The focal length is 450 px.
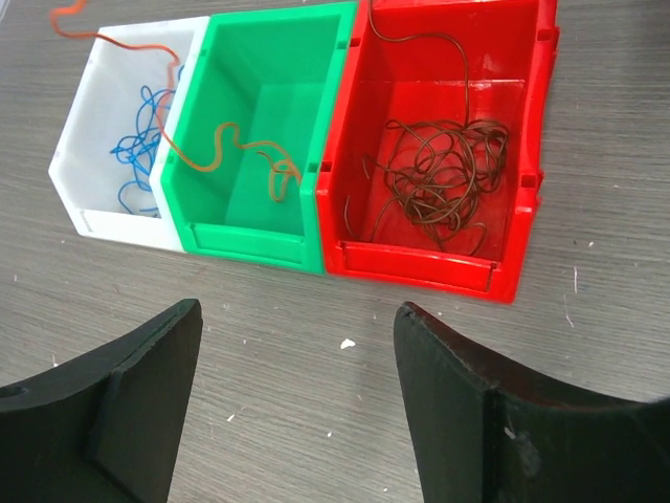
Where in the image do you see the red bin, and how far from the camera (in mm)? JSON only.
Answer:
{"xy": [535, 126], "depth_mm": 250}

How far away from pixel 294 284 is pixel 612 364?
0.213 meters

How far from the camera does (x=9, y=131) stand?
0.517 m

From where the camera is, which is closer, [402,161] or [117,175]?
[402,161]

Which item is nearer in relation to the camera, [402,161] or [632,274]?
[632,274]

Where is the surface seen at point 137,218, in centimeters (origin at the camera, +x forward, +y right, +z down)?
(35.8, -16.1, -2.7)

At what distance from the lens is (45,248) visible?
1.461 feet

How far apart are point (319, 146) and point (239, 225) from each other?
4.92 inches

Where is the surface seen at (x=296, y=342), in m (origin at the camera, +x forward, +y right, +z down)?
(0.337, -0.029, 0.068)

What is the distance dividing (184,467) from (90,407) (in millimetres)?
310

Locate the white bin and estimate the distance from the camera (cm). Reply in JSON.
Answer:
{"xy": [74, 173], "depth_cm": 37.2}

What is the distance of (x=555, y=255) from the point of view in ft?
0.988

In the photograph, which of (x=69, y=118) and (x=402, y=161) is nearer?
(x=402, y=161)

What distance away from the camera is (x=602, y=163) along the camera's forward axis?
12.12 inches

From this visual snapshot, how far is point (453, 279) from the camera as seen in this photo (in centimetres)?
27.8

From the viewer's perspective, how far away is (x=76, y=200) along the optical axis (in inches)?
14.81

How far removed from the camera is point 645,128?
1.004 feet

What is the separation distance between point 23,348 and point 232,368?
23.7 cm

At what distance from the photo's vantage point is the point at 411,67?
34.4 cm
